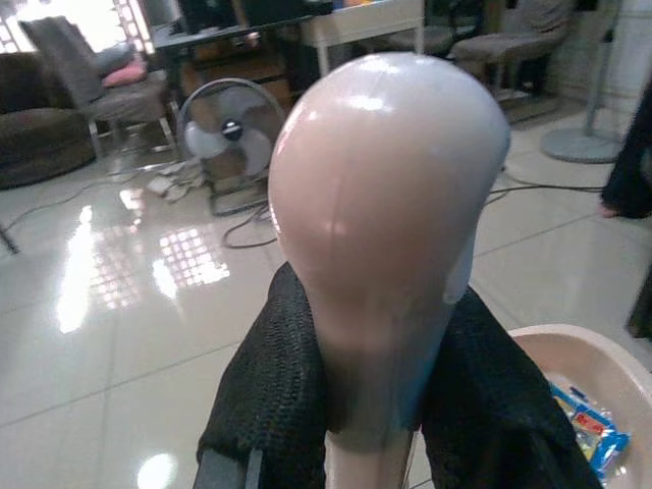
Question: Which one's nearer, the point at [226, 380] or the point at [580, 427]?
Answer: the point at [226, 380]

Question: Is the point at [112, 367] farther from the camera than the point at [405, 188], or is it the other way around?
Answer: the point at [112, 367]

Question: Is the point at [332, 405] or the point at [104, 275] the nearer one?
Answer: the point at [332, 405]

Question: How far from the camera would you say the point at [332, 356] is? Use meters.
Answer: around 0.06 meters

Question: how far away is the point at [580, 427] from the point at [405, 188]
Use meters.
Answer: around 0.51 meters

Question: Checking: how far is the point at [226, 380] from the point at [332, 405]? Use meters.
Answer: around 0.02 meters

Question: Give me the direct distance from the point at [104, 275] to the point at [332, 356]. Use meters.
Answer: around 1.51 meters

